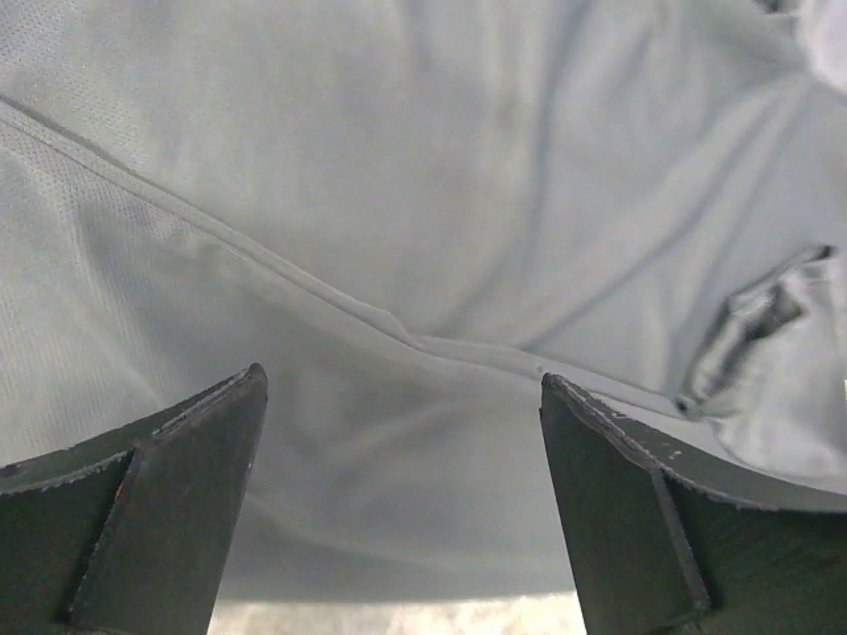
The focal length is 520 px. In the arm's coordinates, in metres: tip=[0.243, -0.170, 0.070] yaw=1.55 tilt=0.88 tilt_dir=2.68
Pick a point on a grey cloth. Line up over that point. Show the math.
Grey cloth: at (418, 208)
Going straight down, the gripper lands at: (338, 351)
Error right in the image ≈ 0.033 m
Error up in the image ≈ 0.057 m
Image right, in the arm's axes = (cos(yaw), sin(yaw)) = (cos(1.55), sin(1.55)) = (0.021, 1.000)
Image up, in the arm's axes = (-sin(yaw), cos(yaw)) = (-1.000, 0.021)
Move = error right * image right + error up * image up = 0.033 * (0.021, 1.000) + 0.057 * (-1.000, 0.021) = (-0.056, 0.034) m
New position = tip + move = (0.243, -0.170) + (-0.056, 0.034) = (0.187, -0.136) m
Distance to move = sqrt((-0.056)^2 + 0.034^2) = 0.066 m
Lined up before moving (within 0.02 m)? 0.066 >= 0.02, so no
